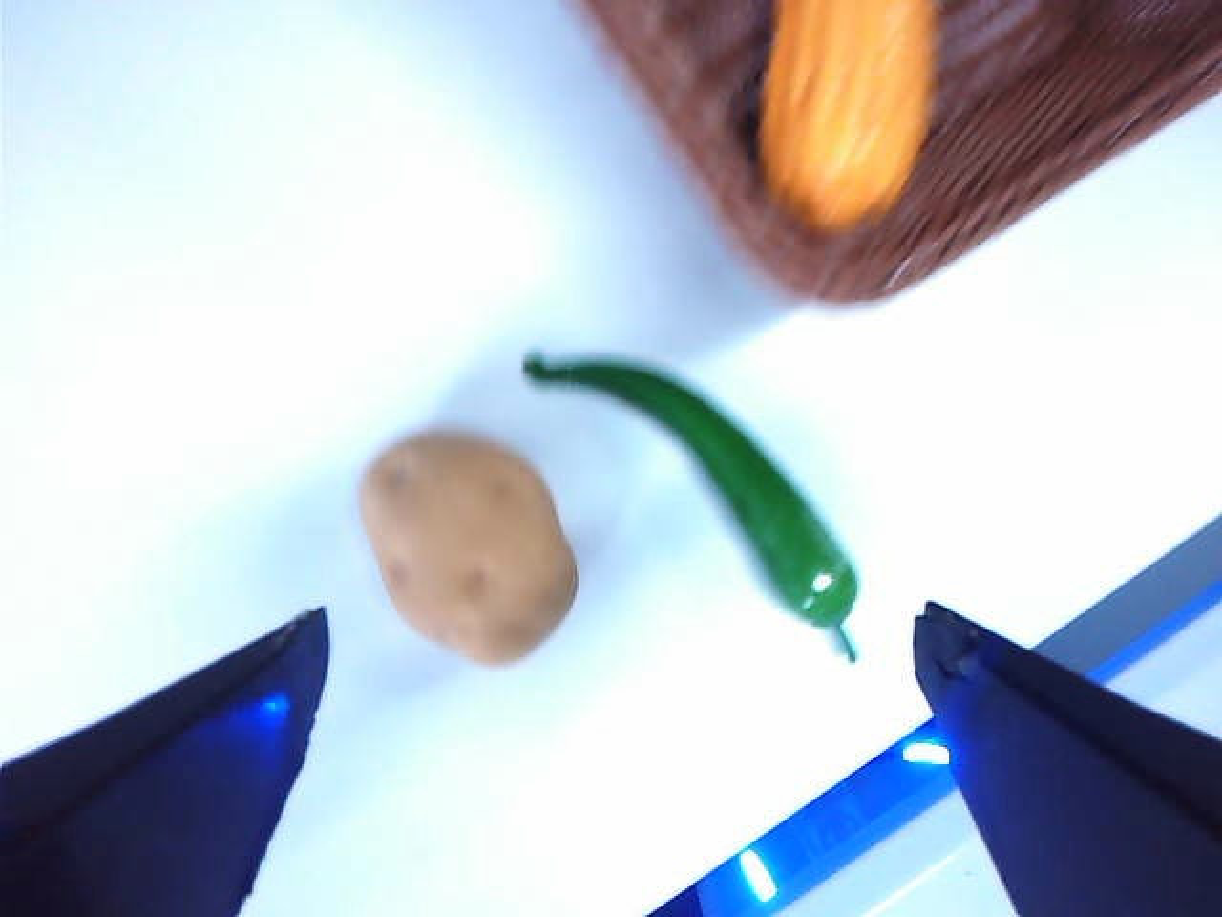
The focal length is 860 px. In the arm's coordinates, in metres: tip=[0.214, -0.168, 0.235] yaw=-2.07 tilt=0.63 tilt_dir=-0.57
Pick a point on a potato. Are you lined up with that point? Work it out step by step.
Potato: pixel (468, 545)
Spot straight below the gripper: (599, 674)
Offset right in the image ≈ -0.045 m
Offset up in the image ≈ 0.040 m
Image right, in the arm's axes = (cos(yaw), sin(yaw)) = (cos(-2.07), sin(-2.07)) = (-0.479, -0.878)
Image up, in the arm's axes = (-sin(yaw), cos(yaw)) = (0.878, -0.479)
Move = offset right × image right + offset up × image up = -0.045 × (-0.479, -0.878) + 0.040 × (0.878, -0.479) = (0.057, 0.020) m
New position = tip + move = (0.214, -0.168) + (0.057, 0.020) = (0.271, -0.148) m
Length of the move = √(0.057² + 0.020²) = 0.060 m
Lined up (within 0.02 m)? 0.060 ≥ 0.02, so no
